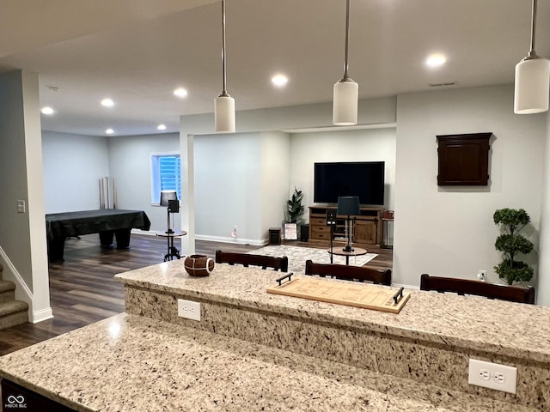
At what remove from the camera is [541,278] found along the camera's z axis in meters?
3.76

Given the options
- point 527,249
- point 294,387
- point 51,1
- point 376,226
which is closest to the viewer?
point 294,387

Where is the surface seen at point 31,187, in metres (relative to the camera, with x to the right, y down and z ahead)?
(-2.42, -0.18, 3.75)

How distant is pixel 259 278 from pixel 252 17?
1719mm

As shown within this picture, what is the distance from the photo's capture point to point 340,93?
5.43 feet

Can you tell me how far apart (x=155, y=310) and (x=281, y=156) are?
292 inches

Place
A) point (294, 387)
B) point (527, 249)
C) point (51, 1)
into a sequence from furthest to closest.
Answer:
point (527, 249) > point (51, 1) > point (294, 387)

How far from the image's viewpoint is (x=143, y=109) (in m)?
5.92

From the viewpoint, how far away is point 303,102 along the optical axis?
17.7 ft

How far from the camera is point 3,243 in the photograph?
13.3 ft

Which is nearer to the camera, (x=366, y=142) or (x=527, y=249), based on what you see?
(x=527, y=249)

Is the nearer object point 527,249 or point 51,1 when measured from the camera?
point 51,1

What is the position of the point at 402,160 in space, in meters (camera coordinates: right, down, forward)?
(1.62, -0.57, 4.79)

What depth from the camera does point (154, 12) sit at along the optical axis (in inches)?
71.0

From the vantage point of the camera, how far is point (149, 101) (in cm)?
529

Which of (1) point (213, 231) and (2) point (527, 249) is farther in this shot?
(1) point (213, 231)

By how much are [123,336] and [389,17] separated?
2.41 meters

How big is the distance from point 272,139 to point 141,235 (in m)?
4.22

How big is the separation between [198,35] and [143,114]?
4017 millimetres

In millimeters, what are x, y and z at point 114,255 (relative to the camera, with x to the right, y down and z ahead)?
(-3077, 949, 7258)

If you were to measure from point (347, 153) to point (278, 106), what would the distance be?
3.40m

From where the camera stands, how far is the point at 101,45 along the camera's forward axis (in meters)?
2.97

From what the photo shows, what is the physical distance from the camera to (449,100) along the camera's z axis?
4484 millimetres
